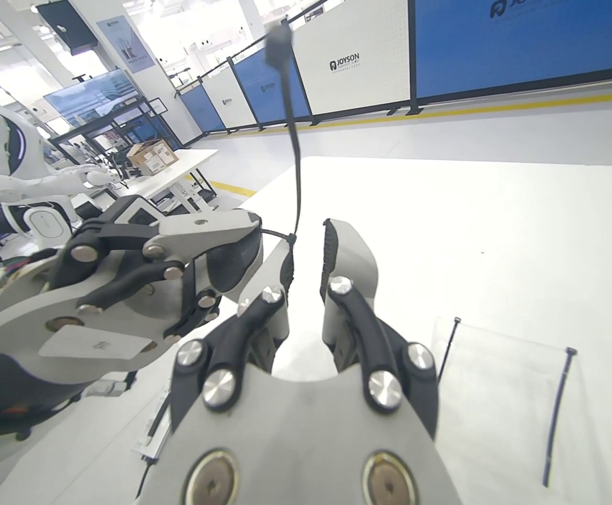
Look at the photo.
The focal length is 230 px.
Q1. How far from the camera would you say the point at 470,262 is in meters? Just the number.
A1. 0.28

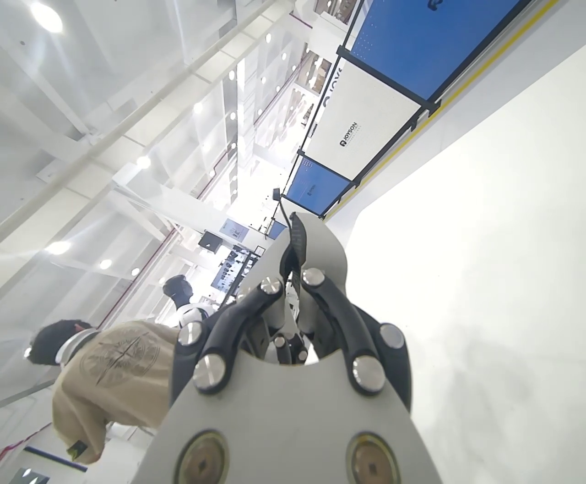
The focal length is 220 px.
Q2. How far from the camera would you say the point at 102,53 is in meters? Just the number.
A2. 2.88

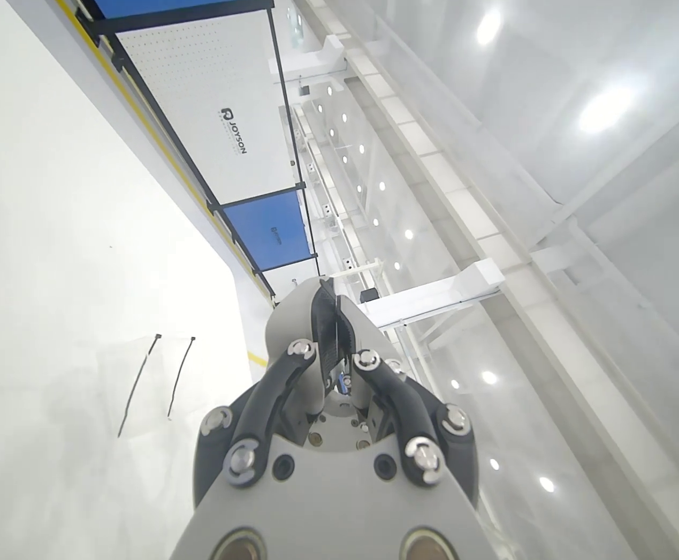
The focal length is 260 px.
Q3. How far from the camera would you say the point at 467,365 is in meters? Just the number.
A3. 3.95

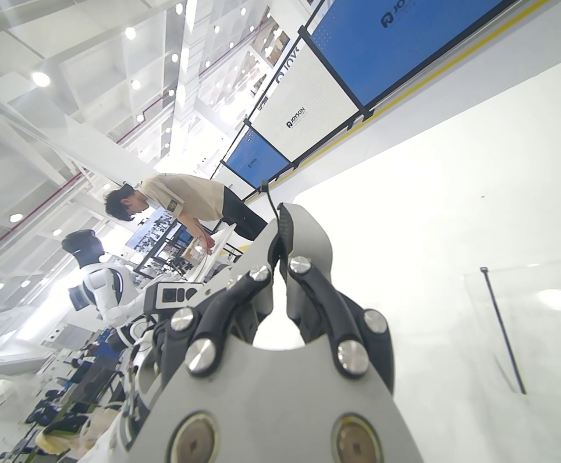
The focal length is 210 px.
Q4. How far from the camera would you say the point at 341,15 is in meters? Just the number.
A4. 1.67

